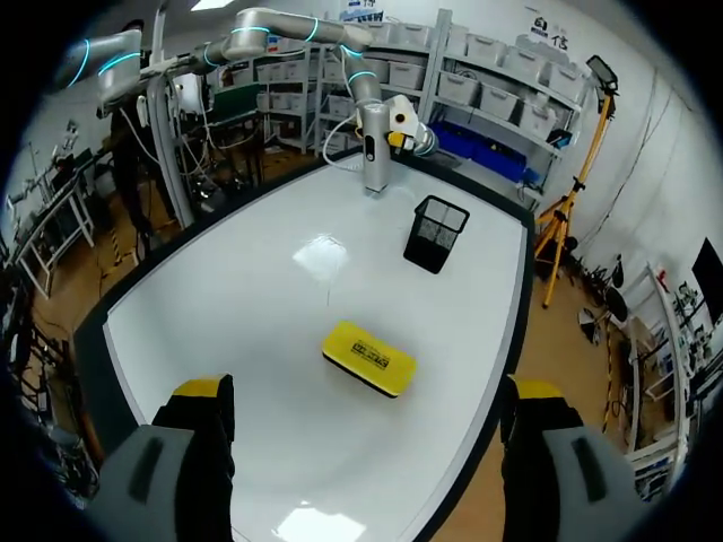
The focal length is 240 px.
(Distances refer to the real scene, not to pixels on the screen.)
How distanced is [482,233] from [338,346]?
428mm

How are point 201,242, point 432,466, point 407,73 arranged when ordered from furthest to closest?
point 407,73 > point 201,242 > point 432,466

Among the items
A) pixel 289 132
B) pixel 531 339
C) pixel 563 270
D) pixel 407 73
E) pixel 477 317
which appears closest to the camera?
pixel 477 317

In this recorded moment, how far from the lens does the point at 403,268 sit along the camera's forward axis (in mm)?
400

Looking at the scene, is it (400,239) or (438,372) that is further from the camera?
(400,239)

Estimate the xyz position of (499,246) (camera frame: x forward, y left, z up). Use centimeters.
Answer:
(48.3, -30.3, 6.8)

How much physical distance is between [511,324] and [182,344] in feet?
1.690

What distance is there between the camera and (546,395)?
61 mm

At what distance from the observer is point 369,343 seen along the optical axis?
27.5 cm

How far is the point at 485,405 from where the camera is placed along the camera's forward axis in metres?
0.254

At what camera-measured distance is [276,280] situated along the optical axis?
35.1 cm

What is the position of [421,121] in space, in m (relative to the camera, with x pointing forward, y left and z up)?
(1.641, -0.452, 1.292)

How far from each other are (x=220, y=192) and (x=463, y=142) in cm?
186.3

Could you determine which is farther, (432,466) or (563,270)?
(563,270)

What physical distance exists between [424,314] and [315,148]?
2.715m

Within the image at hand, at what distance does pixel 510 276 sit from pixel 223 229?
59.2cm

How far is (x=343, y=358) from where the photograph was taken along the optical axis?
0.261m

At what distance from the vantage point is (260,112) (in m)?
1.312

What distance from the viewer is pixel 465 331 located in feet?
1.082

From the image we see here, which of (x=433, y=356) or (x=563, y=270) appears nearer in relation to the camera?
(x=433, y=356)

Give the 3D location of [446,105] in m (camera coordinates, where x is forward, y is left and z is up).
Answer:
(1.771, -0.765, 1.652)

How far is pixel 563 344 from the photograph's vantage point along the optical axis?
3.950 ft

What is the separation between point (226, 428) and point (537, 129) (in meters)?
2.000
